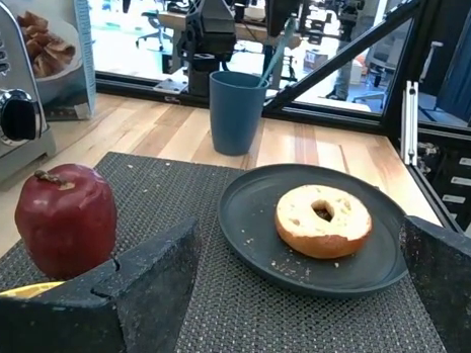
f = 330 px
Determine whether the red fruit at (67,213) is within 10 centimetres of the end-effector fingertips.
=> No
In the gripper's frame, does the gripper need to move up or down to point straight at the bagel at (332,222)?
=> down
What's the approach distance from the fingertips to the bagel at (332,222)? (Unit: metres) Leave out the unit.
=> 0.185
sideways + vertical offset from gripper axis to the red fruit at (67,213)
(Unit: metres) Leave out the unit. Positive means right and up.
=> -0.144, -0.041
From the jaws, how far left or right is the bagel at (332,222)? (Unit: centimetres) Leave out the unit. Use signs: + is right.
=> +4.8
